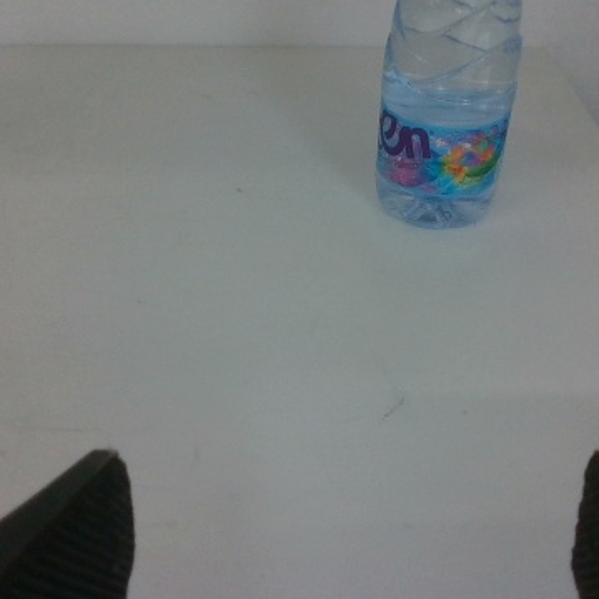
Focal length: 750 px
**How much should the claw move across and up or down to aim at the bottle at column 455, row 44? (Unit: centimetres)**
5.3 cm right and 6.1 cm up.

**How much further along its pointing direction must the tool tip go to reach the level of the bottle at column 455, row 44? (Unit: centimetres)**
25.7 cm.

